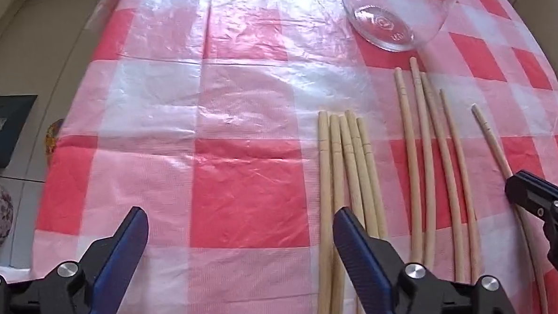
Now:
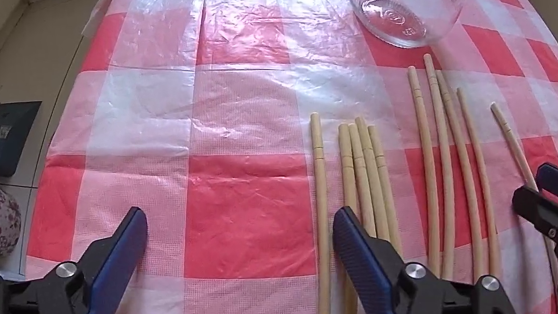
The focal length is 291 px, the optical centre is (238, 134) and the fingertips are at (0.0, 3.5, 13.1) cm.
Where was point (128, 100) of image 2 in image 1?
[138, 88]
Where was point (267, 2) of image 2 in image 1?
[268, 5]
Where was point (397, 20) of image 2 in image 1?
[386, 26]
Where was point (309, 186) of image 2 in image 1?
[303, 168]
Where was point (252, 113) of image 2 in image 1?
[252, 102]
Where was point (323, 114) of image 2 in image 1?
[317, 106]
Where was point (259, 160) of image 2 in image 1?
[259, 144]
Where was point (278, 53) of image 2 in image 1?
[276, 51]
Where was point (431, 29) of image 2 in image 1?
[418, 35]
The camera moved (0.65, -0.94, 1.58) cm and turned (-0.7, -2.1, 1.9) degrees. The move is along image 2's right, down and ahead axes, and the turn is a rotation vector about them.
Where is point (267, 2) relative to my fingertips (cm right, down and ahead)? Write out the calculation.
In image 1: (268, 5)
Lens distortion: small
Corrected for the turn = (268, 5) rotated by (0.7, 2.1, -1.9) degrees = (275, -1)
Shift in x = 275 − 267 = 8 px, too small to triangulate
Depth ≈ 19.4 cm
Right of the camera ≈ 2.1 cm
Down from the camera ≈ -9.5 cm
From the fingertips = (right, down, depth) − fingertips = (2.1, -9.5, 19.4) − (0.0, 3.5, 13.1) = (2.1, -13.0, 6.3) cm
Would closing now pinch that exact spot? no
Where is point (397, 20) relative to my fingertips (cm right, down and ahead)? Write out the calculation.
In image 1: (386, 26)
Lens distortion: too large to triangulate
Depth ≈ 15.4 cm
Right of the camera ≈ 10.1 cm
Down from the camera ≈ -7.3 cm
From the fingertips = (right, down, depth) − fingertips = (10.1, -7.3, 15.4) − (0.0, 3.5, 13.1) = (10.1, -10.8, 2.3) cm
Would closing now pinch that exact spot? no
